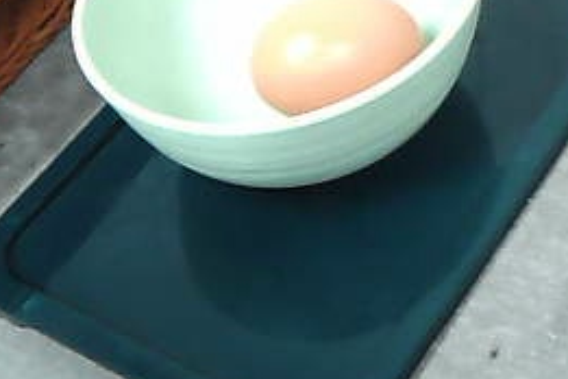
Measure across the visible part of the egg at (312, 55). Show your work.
True size ≈ 5.4 cm
Edge pixels: (255, 84), (402, 10)
Apparent size = √((402 − 255)² + (84 − 10)²) = 165 px
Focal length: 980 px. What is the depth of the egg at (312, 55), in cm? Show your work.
Depth = focal length × true size ÷ apparent size = 980 × 5.4 ÷ 165 = 32.1 cm
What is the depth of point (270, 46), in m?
0.32
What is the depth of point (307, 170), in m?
0.29
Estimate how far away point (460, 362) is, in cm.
29.5
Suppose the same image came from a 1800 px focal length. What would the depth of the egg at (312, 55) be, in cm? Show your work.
Depth = focal length × true size ÷ apparent size = 1800 × 5.4 ÷ 165 = 58.9 cm
